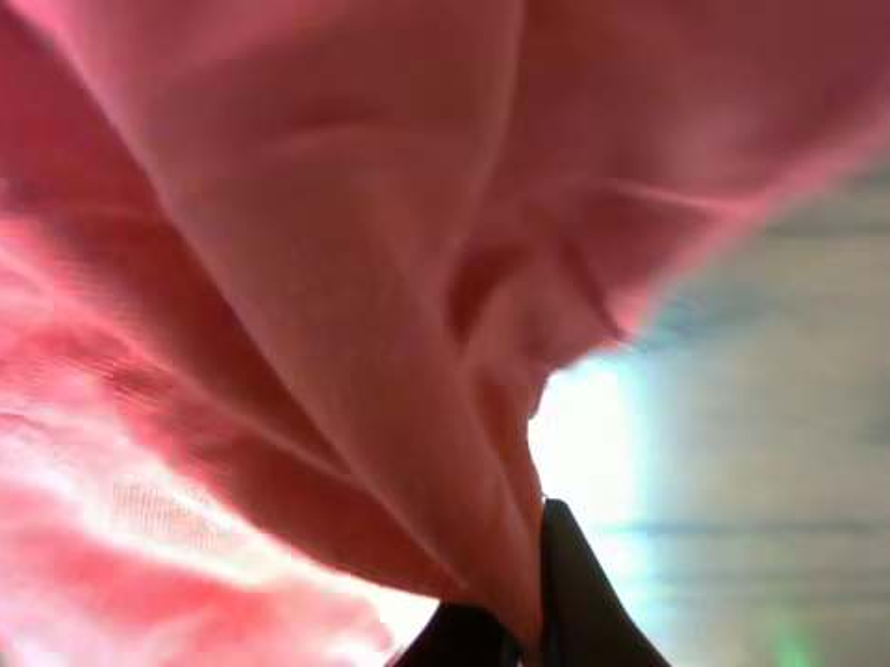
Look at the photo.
<question>Distance and direction, both horizontal and vertical, from the gripper's aim to the cloth at x=312, y=212 (centimetres)?</question>
<answer>3.7 cm to the left and 4.6 cm up</answer>
<question>how far till the fingertips are even with the cloth at x=312, y=212
Measure in centimetres.</question>
<answer>3.3 cm</answer>
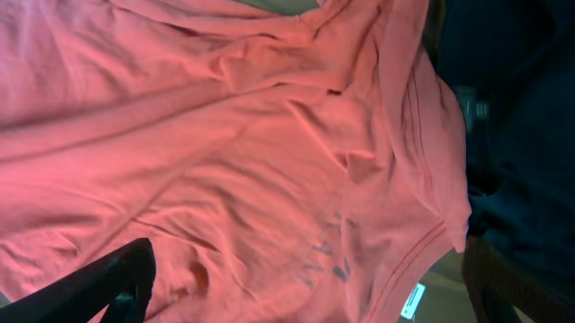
<question>Distance and direction, both horizontal and vertical, from the gripper's aim to the small label at x=415, y=298 (centimetres)?</question>
<answer>9.7 cm to the right and 16.7 cm down</answer>
<question>how far till the fingertips are even with the navy garment at x=528, y=44
Measure in centimetres.</question>
<answer>16.7 cm</answer>
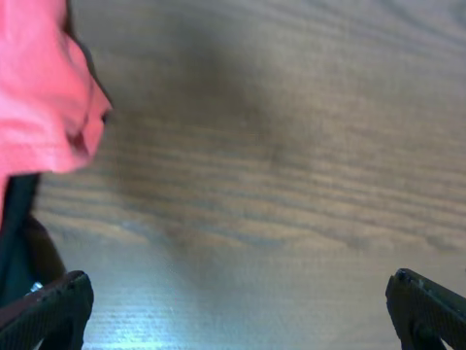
<question>Distance and direction, both horizontal and vertical, from the gripper's aim to the red cloth at x=19, y=105 (centimetres)?</question>
<answer>14.1 cm to the left and 2.5 cm up</answer>
<question>how far till the fingertips are even with the red cloth at x=19, y=105
Measure in centimetres.</question>
<answer>12.7 cm</answer>
